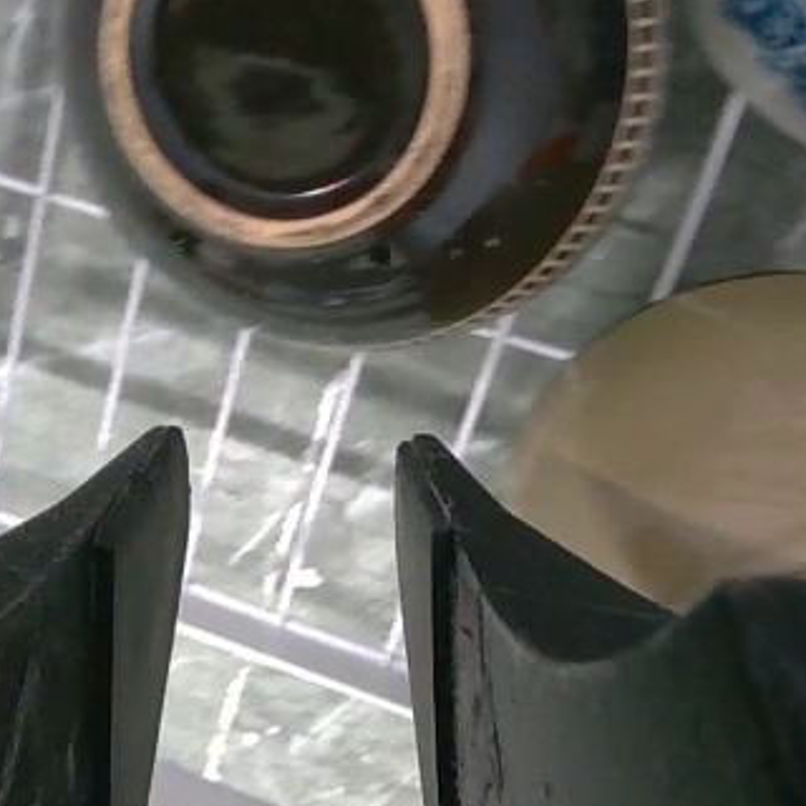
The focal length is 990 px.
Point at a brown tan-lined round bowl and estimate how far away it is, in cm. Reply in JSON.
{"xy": [368, 26], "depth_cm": 13.5}
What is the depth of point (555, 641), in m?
0.071
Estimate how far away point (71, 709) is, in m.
0.086
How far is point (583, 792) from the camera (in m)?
0.053
